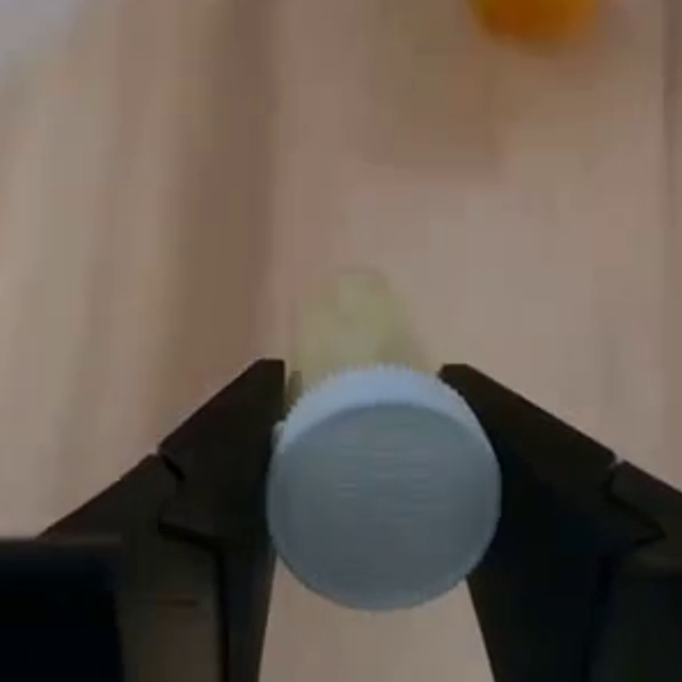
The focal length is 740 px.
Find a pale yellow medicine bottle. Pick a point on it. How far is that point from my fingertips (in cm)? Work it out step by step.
Where the fingertips would meet: pixel (376, 407), depth ≈ 11.0 cm
Pale yellow medicine bottle: pixel (349, 326), depth ≈ 20.2 cm
Ahead = object depth - fingertip depth = 20.2 - 11.0 = 9.2 cm
Right of the fingertips ≈ 0.1 cm
Down from the fingertips ≈ -0.6 cm
Straight-line distance = √(ahead² + right² + down²) = √(9.2² + 0.1² + (-0.6)²) = 9.2 cm
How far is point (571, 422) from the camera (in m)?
0.20
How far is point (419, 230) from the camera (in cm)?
21.0
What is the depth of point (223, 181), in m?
0.22
